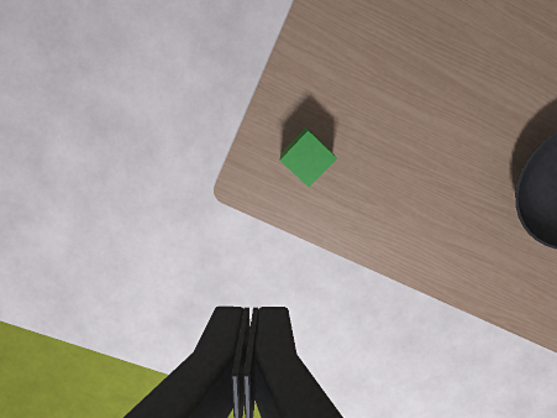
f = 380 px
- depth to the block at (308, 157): 0.37 m.
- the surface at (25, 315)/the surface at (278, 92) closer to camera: The surface at (278, 92).
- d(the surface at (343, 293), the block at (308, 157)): 0.19 m.
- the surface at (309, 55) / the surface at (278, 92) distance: 0.05 m.
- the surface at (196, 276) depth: 0.46 m.
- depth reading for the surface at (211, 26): 0.38 m.
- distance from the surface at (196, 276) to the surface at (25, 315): 0.23 m.
